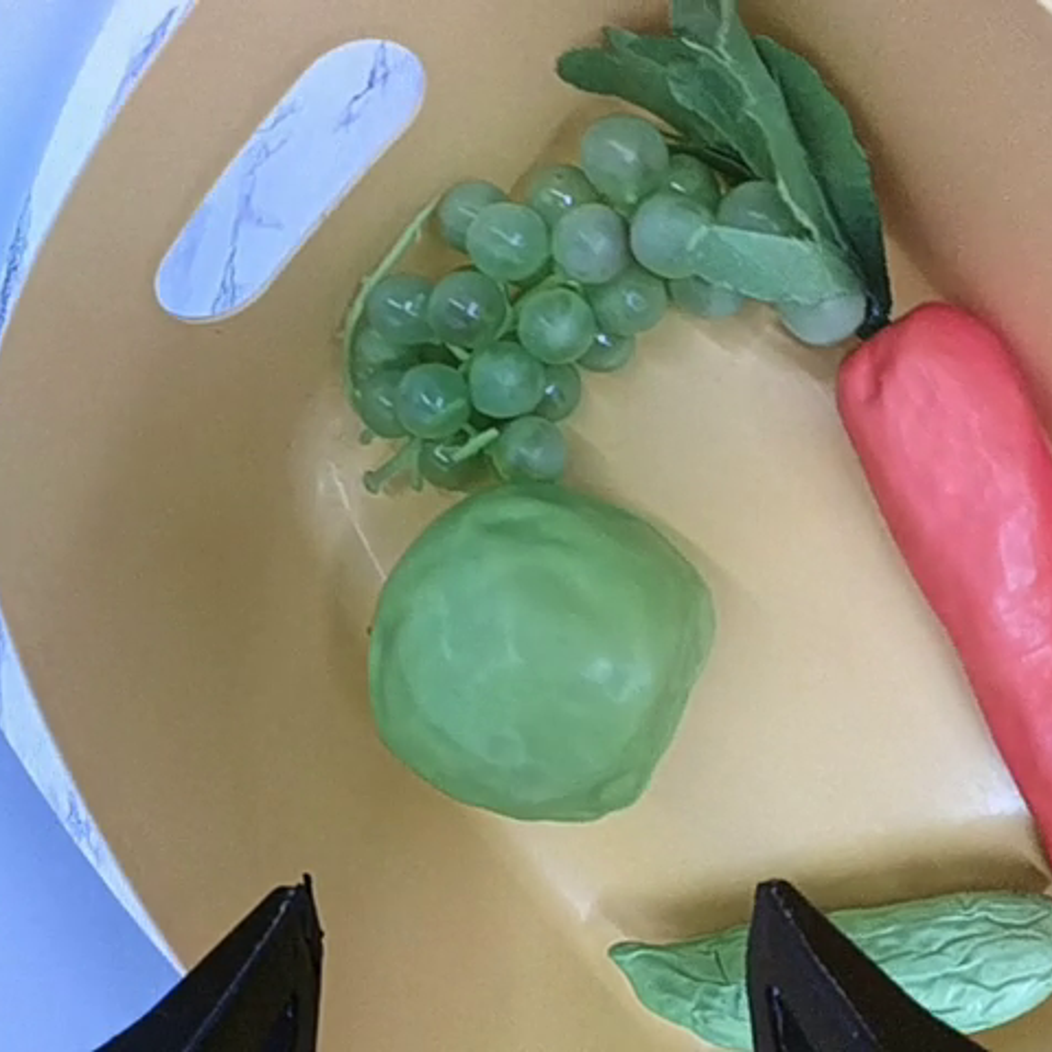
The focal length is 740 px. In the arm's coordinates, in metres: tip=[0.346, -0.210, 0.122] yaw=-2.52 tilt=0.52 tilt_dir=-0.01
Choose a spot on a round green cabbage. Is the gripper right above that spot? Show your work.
Round green cabbage: pixel (540, 652)
Going straight down, the gripper lands at: (649, 767)
Error right in the image ~ -0.017 m
Error up in the image ~ 0.027 m
Image right, in the arm's axes = (cos(yaw), sin(yaw)) = (cos(-2.52), sin(-2.52)) = (-0.813, -0.582)
Image up, in the arm's axes = (-sin(yaw), cos(yaw)) = (0.582, -0.813)
Move = error right * image right + error up * image up = -0.017 * (-0.813, -0.582) + 0.027 * (0.582, -0.813) = (0.030, -0.012) m
New position = tip + move = (0.346, -0.210) + (0.030, -0.012) = (0.376, -0.222) m
Length of the move = sqrt(0.030**2 + (-0.012)**2) = 0.032 m
Lined up (within 0.02 m)? 0.032 >= 0.02, so no
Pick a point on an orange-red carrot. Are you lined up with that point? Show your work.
Orange-red carrot: pixel (993, 592)
Going straight down, the gripper lands at: (649, 767)
Error right in the image ~ 0.068 m
Error up in the image ~ 0.036 m
Image right, in the arm's axes = (cos(yaw), sin(yaw)) = (cos(-2.52), sin(-2.52)) = (-0.813, -0.582)
Image up, in the arm's axes = (-sin(yaw), cos(yaw)) = (0.582, -0.813)
Move = error right * image right + error up * image up = 0.068 * (-0.813, -0.582) + 0.036 * (0.582, -0.813) = (-0.034, -0.069) m
New position = tip + move = (0.346, -0.210) + (-0.034, -0.069) = (0.312, -0.279) m
Length of the move = sqrt((-0.034)**2 + (-0.069)**2) = 0.077 m
Lined up (within 0.02 m)? 0.077 >= 0.02, so no
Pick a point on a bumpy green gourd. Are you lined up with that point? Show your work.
Bumpy green gourd: pixel (972, 956)
Going straight down, the gripper lands at: (649, 767)
Error right in the image ~ 0.079 m
Error up in the image ~ -0.056 m
Image right, in the arm's axes = (cos(yaw), sin(yaw)) = (cos(-2.52), sin(-2.52)) = (-0.813, -0.582)
Image up, in the arm's axes = (-sin(yaw), cos(yaw)) = (0.582, -0.813)
Move = error right * image right + error up * image up = 0.079 * (-0.813, -0.582) + (-0.056) * (0.582, -0.813) = (-0.097, 0.000) m
New position = tip + move = (0.346, -0.210) + (-0.097, 0.000) = (0.249, -0.210) m
Length of the move = sqrt((-0.097)**2 + 0.000**2) = 0.097 m
Lined up (within 0.02 m)? 0.097 >= 0.02, so no
